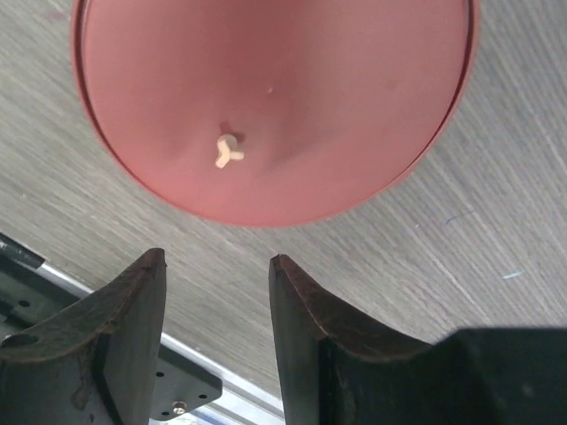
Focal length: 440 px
1. Under 90 millimeters from the camera, the spot at (345, 74)?
No
2. Find which of the spot at (152, 338) and the spot at (513, 7) lies farther from the camera.
The spot at (513, 7)
3. From where this photo was taken, how far away is the spot at (172, 141), in millimetres?
167 millimeters
4. Nearer to camera: the spot at (341, 359), or the spot at (229, 182)?
The spot at (341, 359)
5. does the spot at (178, 142) sit further than 300 millimeters away from the lens
No
6. how far apart the spot at (178, 142) and the spot at (345, 74)
Give it in millimetres.
67 millimeters
